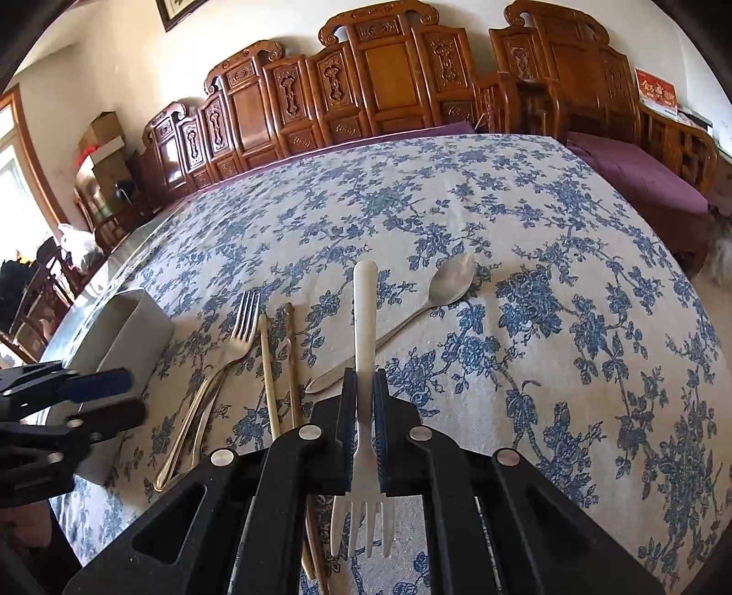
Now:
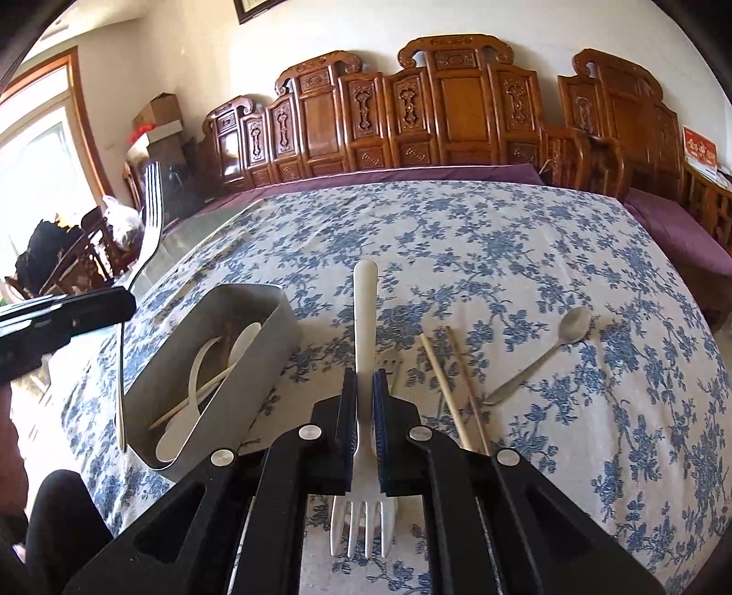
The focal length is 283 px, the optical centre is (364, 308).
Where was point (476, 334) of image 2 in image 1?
[319, 308]
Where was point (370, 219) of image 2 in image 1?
[264, 202]
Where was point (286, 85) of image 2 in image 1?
[214, 83]
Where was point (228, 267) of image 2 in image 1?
[143, 276]
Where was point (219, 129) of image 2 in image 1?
[158, 138]
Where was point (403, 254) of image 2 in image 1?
[277, 231]
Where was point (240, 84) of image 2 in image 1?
[173, 91]
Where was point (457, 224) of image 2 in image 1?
[344, 188]
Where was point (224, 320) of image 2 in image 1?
hidden
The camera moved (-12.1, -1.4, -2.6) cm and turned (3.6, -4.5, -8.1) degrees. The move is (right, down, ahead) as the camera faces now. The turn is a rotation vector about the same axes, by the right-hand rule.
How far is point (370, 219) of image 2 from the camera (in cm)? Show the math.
In image 1: (264, 202)
Lens distortion: too large to triangulate
Depth by eye ≈ 48.2 cm
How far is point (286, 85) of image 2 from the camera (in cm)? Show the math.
In image 1: (214, 83)
Lens distortion: too large to triangulate
Depth by eye ≈ 113.1 cm
